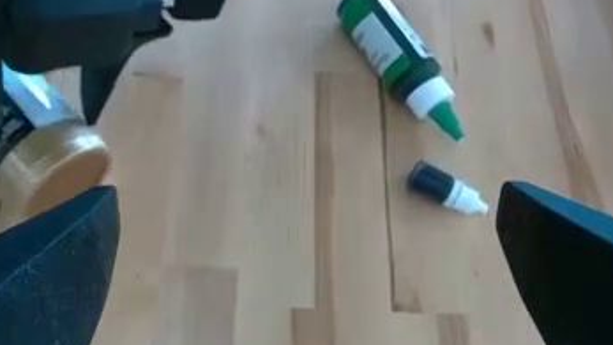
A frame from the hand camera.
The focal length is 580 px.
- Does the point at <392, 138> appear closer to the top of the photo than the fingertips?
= yes
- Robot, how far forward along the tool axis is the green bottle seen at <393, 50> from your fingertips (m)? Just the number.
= 0.260
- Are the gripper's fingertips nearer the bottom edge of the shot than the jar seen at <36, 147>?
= yes
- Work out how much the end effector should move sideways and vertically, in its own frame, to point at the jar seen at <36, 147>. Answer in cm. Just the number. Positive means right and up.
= (-12.8, -6.1)
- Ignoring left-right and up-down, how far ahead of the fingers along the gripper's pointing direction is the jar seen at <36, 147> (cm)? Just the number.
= 17.0
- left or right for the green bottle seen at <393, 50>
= right
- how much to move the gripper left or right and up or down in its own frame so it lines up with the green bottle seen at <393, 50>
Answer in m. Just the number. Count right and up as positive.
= (0.068, -0.033)
